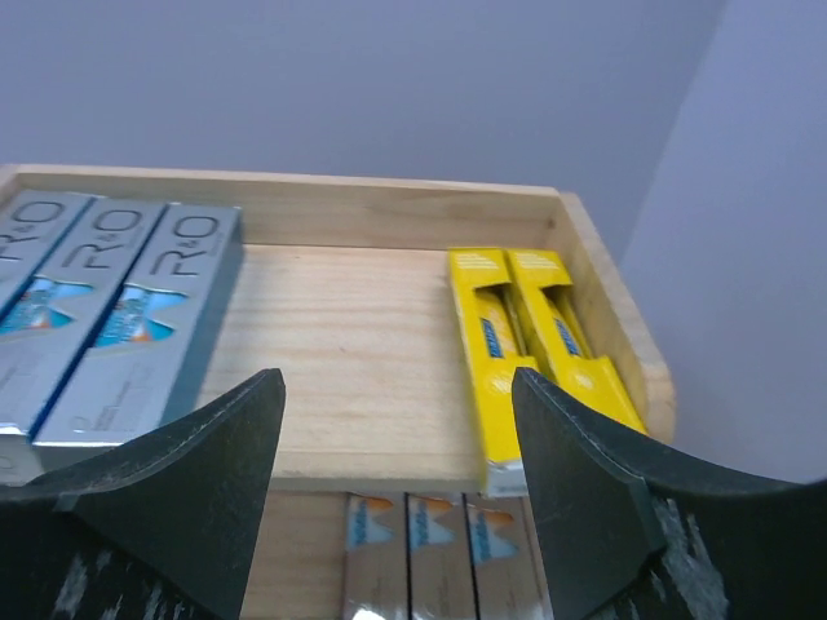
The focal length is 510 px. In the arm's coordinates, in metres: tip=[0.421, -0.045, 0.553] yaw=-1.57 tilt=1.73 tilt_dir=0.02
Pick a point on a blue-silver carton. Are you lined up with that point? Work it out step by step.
Blue-silver carton: at (138, 375)
Spot straight below the gripper: (386, 510)
Gap right in the picture ≈ -0.118 m
Gap up in the picture ≈ 0.059 m
Picture right, in the arm's axes = (cos(yaw), sin(yaw)) = (cos(-1.57), sin(-1.57)) = (0.001, -1.000)
Picture up, in the arm's axes = (-sin(yaw), cos(yaw)) = (1.000, 0.001)
Move = gap right · picture right + gap up · picture up = -0.118 · (0.001, -1.000) + 0.059 · (1.000, 0.001) = (0.059, 0.118) m
New position = tip + move = (0.421, -0.045) + (0.059, 0.118) = (0.480, 0.073) m
Length of the move = √(0.059² + 0.118²) = 0.132 m
Lined up (within 0.02 m)? 0.132 ≥ 0.02, so no
